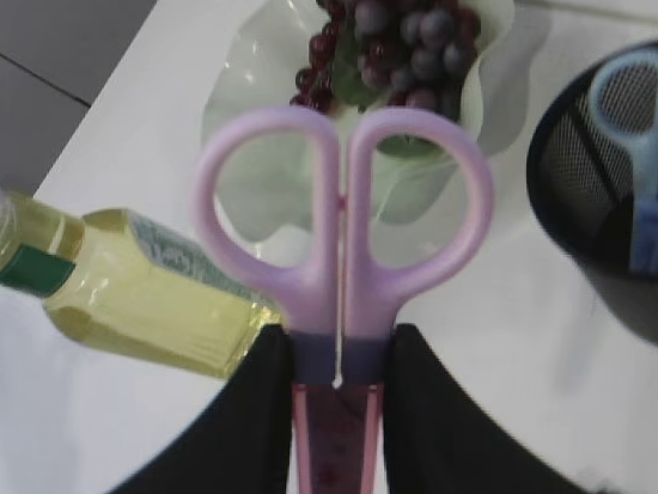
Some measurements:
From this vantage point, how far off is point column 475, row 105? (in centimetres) 29.3 cm
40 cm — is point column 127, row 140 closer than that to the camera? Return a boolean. false
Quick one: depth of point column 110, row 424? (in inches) 17.9 in
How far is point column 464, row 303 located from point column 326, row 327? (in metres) 0.224 m
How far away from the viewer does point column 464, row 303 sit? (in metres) 0.319 m
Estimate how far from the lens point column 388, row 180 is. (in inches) 14.8 in
